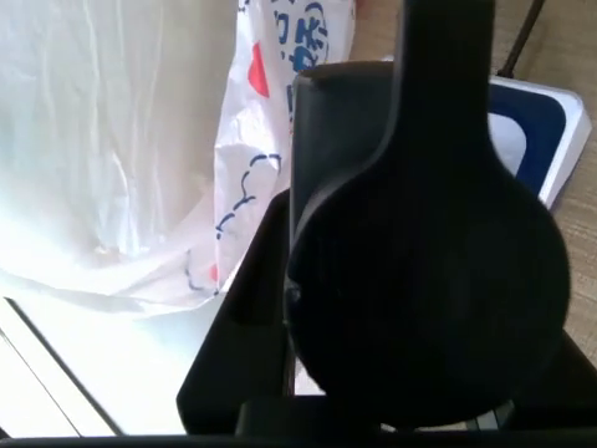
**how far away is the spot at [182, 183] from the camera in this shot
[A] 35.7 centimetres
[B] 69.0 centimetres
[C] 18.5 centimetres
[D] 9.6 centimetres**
[A] 35.7 centimetres

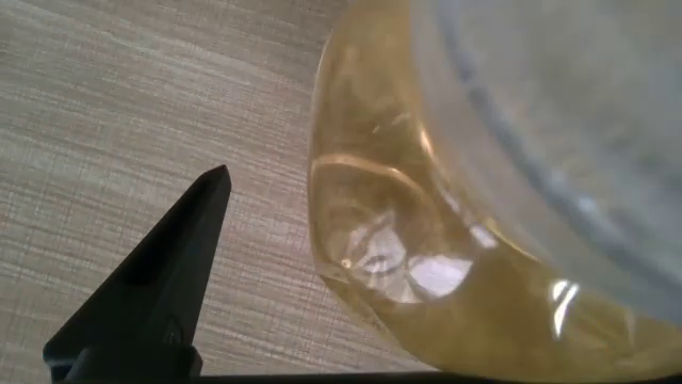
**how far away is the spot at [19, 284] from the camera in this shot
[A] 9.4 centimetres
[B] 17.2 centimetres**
[B] 17.2 centimetres

